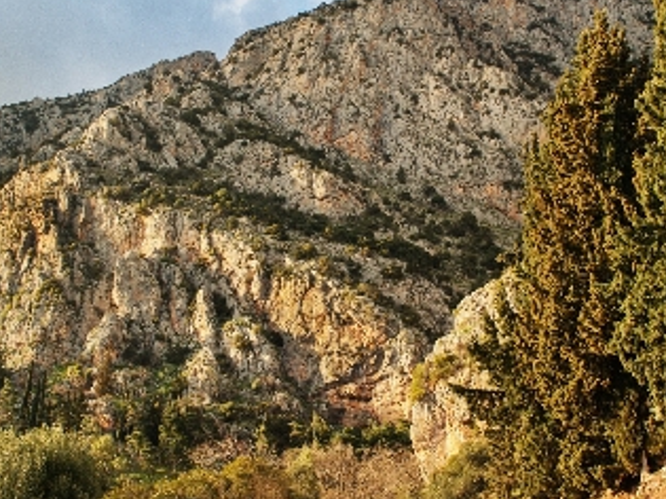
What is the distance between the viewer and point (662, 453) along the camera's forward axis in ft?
77.4

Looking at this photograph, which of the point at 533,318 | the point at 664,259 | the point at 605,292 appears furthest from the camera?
the point at 533,318

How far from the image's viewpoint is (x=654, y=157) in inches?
724

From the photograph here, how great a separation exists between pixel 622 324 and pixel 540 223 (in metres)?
6.98

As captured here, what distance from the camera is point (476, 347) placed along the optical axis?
89.7ft

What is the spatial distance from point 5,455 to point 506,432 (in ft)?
56.5

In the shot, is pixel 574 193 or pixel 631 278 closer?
pixel 631 278

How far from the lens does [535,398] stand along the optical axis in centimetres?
2508

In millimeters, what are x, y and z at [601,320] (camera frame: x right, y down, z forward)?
(7403, 1948, 21529)

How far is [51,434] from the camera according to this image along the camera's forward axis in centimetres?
2922

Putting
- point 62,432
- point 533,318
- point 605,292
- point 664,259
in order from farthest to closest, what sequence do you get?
point 62,432 → point 533,318 → point 605,292 → point 664,259

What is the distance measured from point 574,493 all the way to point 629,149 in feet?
33.5

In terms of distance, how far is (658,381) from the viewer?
17.6 meters

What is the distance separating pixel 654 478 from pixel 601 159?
29.6 feet

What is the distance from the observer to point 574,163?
23.5m

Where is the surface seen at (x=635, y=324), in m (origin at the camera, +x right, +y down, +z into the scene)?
(7.11, 1.76, 18.35)

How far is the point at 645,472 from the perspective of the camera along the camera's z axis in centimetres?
2109

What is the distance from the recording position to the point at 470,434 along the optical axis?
7218 cm

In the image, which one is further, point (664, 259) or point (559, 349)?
point (559, 349)

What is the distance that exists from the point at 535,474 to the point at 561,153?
32.8ft

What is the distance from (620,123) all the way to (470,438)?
168ft

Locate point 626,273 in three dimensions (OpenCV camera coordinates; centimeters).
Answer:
(749, 62, 1988)

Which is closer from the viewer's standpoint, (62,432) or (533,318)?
(533,318)
